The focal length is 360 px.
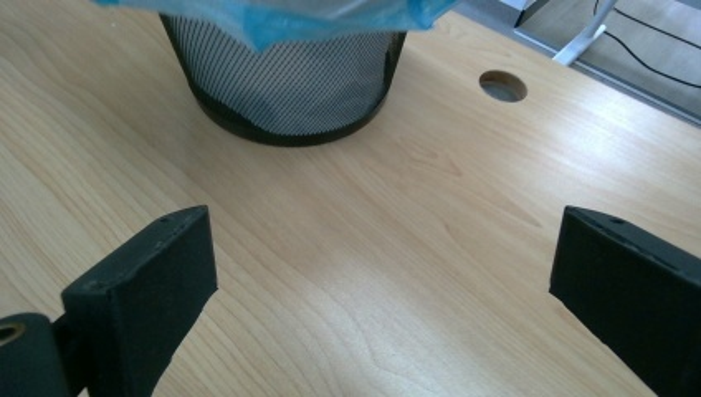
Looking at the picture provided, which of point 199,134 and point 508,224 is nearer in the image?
point 508,224

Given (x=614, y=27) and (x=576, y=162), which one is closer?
(x=576, y=162)

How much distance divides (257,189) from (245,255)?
54 mm

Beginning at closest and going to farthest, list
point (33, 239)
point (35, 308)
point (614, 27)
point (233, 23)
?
point (233, 23) < point (35, 308) < point (33, 239) < point (614, 27)

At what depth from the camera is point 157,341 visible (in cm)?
6.8

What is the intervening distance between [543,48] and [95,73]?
5.063 ft

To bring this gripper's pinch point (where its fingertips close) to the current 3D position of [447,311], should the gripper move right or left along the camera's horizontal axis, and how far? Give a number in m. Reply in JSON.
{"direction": "right", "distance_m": 0.054}

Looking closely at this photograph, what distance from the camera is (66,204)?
256mm

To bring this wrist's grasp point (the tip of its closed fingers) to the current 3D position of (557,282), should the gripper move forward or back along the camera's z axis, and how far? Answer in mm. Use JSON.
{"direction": "back", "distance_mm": 22}

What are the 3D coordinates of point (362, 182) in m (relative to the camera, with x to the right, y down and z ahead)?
(0.010, -0.012, 0.283)

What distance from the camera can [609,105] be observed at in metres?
0.36

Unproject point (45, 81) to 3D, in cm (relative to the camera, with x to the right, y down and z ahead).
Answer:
(-27.4, -10.4, 32.1)

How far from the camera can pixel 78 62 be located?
0.34 metres

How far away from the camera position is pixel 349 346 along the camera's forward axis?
0.22 meters

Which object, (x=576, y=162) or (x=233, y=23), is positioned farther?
(x=576, y=162)

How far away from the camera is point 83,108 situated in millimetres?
307

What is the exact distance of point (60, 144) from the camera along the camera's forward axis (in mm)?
284

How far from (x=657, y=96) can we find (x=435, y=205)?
4.968 feet

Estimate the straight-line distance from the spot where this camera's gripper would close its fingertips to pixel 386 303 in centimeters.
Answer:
13.5

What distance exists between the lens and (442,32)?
407mm

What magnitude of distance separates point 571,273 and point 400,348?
0.498 ft

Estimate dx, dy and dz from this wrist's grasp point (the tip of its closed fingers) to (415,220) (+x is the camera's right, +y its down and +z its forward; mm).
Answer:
(40, 10, 155)

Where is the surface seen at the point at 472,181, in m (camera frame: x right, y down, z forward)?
(0.099, -0.014, 0.291)

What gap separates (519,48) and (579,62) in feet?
4.12

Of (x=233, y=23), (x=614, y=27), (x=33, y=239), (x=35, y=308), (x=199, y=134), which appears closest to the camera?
(x=233, y=23)

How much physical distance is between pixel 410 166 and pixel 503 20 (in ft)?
4.94

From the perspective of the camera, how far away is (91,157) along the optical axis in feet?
0.92
